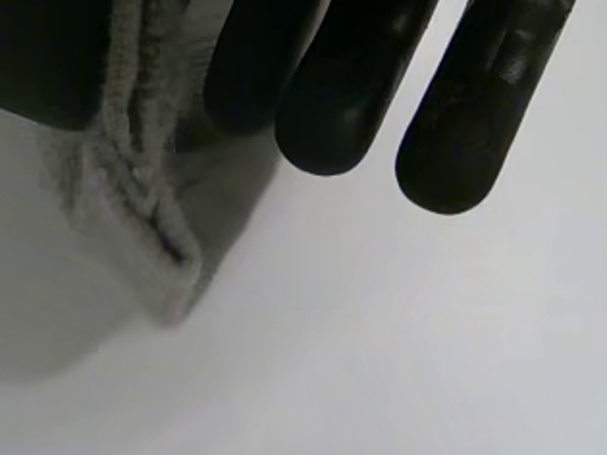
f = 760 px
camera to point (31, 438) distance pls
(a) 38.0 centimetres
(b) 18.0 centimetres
b
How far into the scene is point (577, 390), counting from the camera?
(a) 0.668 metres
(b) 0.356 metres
b
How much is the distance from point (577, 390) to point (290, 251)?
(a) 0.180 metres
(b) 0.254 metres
a
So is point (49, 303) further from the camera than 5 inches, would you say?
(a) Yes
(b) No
a
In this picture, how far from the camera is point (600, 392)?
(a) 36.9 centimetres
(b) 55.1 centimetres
a
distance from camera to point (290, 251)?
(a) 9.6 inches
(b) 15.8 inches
a
